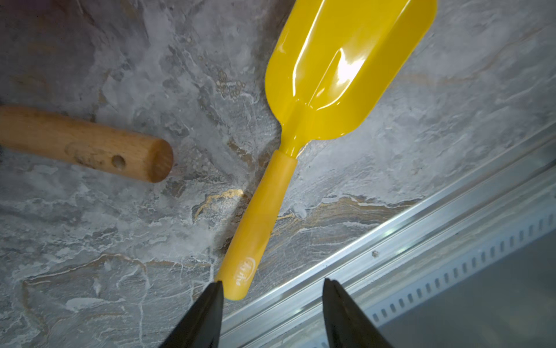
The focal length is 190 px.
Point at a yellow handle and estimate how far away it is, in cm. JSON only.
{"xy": [240, 264], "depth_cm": 13.2}
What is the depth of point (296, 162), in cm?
12.9
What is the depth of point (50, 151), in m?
0.09
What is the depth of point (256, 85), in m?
0.12
